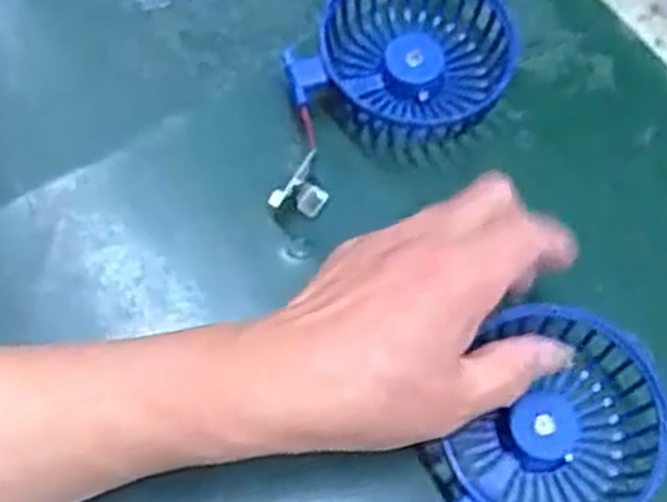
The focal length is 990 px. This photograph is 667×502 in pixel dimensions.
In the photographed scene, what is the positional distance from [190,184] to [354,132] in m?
0.081

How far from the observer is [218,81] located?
474 millimetres

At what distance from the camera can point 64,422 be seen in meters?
0.336

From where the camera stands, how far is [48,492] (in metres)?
0.353

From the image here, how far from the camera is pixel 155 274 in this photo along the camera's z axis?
43.9 cm

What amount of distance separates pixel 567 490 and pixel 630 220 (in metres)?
0.129

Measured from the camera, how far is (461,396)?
0.352 metres

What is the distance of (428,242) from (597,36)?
0.197 meters

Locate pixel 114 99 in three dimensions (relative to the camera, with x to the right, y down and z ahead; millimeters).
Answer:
(-105, -73, 474)

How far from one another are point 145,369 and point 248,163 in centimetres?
13.9

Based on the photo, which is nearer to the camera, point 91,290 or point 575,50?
point 91,290

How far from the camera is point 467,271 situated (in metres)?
0.347

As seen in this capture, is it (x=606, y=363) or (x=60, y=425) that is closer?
(x=60, y=425)

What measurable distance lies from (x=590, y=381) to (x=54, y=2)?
31.5 centimetres

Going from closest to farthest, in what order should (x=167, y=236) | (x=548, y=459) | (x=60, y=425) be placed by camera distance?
(x=60, y=425) < (x=548, y=459) < (x=167, y=236)

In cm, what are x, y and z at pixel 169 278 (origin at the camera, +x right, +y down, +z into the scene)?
(-7.2, 1.2, 43.7)

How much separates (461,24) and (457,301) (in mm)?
186

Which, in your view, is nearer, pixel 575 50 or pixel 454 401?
pixel 454 401

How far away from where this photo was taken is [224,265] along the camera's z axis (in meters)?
0.439

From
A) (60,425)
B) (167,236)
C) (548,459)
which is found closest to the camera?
(60,425)

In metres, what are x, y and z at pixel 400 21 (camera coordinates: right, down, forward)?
(0.033, -0.113, 0.489)

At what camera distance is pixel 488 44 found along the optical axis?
474mm

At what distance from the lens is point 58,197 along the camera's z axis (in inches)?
17.86
